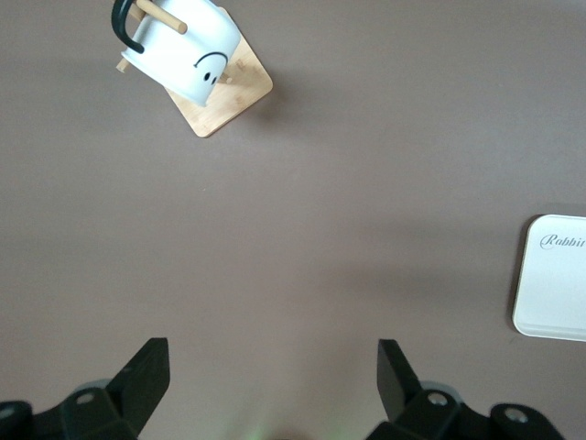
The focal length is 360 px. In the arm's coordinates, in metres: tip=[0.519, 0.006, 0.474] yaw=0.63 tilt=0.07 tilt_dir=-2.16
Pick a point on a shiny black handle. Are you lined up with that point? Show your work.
Shiny black handle: at (121, 18)
Where the gripper would land: (308, 228)
Offset right in the picture ≈ -0.145 m
Offset up in the picture ≈ 0.223 m
Picture right, in the arm's axes = (cos(yaw), sin(yaw)) = (cos(0.63), sin(0.63)) = (0.808, 0.589)
Picture up, in the arm's axes = (-sin(yaw), cos(yaw)) = (-0.589, 0.808)
Move = offset right * picture right + offset up * picture up = -0.145 * (0.808, 0.589) + 0.223 * (-0.589, 0.808) = (-0.249, 0.095) m
Goal = tip + move = (0.519, 0.006) + (-0.249, 0.095) = (0.270, 0.101) m
Length of the move = sqrt((-0.249)^2 + 0.095^2) = 0.267 m
Lined up (within 0.02 m)? 0.267 >= 0.02, so no
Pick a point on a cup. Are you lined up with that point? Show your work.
Cup: at (188, 63)
Where the gripper would land: (308, 228)
Offset right in the picture ≈ -0.098 m
Offset up in the picture ≈ 0.193 m
Picture right, in the arm's axes = (cos(yaw), sin(yaw)) = (cos(0.63), sin(0.63)) = (0.808, 0.589)
Picture up, in the arm's axes = (-sin(yaw), cos(yaw)) = (-0.589, 0.808)
Move = offset right * picture right + offset up * picture up = -0.098 * (0.808, 0.589) + 0.193 * (-0.589, 0.808) = (-0.193, 0.098) m
Goal = tip + move = (0.519, 0.006) + (-0.193, 0.098) = (0.326, 0.104) m
Length of the move = sqrt((-0.193)^2 + 0.098^2) = 0.216 m
Lined up (within 0.02 m)? 0.216 >= 0.02, so no
